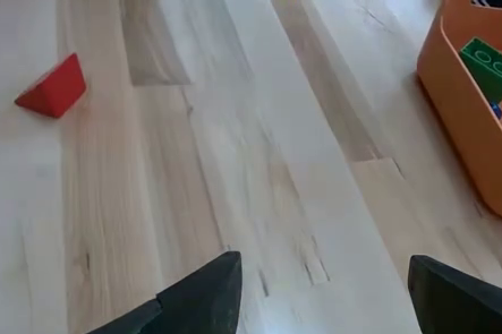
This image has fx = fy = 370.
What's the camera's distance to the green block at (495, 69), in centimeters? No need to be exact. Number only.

30

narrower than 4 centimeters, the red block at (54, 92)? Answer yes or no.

Yes.

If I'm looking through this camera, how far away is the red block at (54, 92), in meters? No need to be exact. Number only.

0.21

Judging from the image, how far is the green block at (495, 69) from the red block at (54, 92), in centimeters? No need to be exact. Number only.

32

